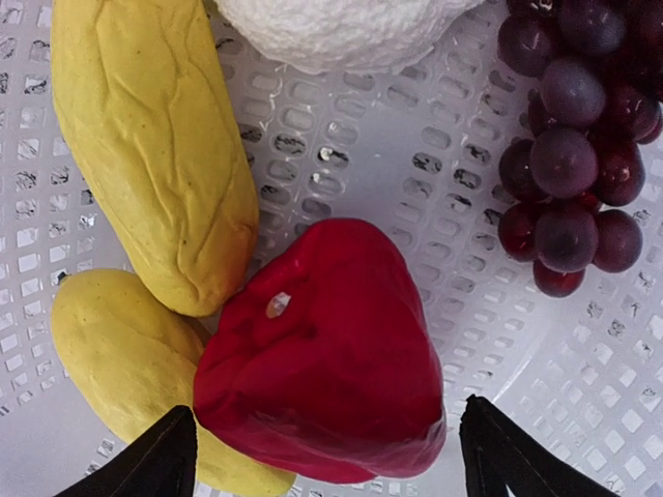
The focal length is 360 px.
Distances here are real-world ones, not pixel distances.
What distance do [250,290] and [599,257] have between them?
0.109 m

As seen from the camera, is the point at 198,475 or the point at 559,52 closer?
the point at 559,52

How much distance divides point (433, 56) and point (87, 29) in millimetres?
104

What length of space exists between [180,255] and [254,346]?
0.030 m

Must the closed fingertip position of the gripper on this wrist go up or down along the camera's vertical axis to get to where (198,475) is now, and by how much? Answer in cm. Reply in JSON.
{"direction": "down", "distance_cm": 3.2}

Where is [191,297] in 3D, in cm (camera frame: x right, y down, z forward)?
(-3.8, 1.5, 9.8)

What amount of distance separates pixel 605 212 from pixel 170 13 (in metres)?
0.134

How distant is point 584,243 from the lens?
0.082m

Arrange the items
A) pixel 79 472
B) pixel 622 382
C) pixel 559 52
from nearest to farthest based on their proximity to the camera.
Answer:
pixel 559 52 < pixel 622 382 < pixel 79 472

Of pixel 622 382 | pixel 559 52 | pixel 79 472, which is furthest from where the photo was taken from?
pixel 79 472

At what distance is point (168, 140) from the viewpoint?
78 mm

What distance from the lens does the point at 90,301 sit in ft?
0.328

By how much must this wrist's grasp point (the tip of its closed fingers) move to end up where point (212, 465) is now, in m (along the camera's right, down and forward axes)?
(-0.040, 0.026, 0.013)

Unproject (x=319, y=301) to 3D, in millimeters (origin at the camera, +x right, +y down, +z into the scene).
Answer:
(-1, 14, 87)

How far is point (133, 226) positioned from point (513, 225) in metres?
0.114

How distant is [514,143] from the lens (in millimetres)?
104

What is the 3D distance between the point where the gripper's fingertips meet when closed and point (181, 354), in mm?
51

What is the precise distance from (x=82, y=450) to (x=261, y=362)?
13.2 cm

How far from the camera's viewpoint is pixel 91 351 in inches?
3.74

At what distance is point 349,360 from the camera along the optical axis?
0.078m

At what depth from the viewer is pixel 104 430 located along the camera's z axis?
14.0 centimetres

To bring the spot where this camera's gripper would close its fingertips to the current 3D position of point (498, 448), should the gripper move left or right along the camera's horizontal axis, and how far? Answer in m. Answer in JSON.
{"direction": "right", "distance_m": 0.041}

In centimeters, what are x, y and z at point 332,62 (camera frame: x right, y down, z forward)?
(0.2, -4.6, 8.3)

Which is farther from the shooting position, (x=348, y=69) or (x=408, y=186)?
(x=408, y=186)

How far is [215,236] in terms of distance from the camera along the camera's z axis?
9.4 cm

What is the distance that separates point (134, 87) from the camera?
7.0 cm

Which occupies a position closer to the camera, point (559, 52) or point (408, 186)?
point (559, 52)
